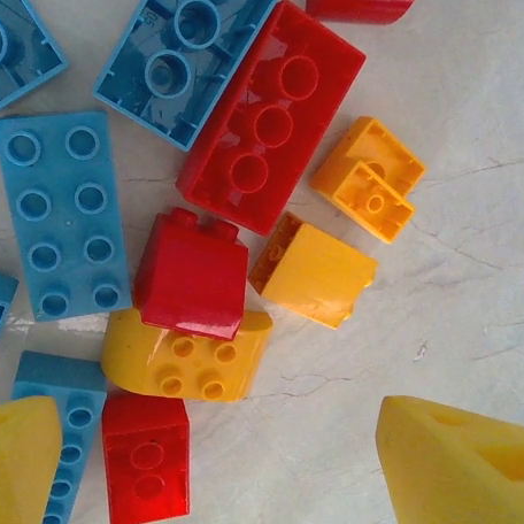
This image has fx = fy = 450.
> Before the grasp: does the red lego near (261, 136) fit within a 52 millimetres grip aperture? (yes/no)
yes
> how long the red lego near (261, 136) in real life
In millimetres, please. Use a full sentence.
The estimated length of the red lego near (261, 136) is 63 millimetres.
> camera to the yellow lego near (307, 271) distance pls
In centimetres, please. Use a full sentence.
The distance from the camera to the yellow lego near (307, 271) is 16.7 centimetres.
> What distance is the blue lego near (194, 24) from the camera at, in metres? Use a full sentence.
Seen from the camera, the blue lego near (194, 24) lies at a depth of 0.128 metres.
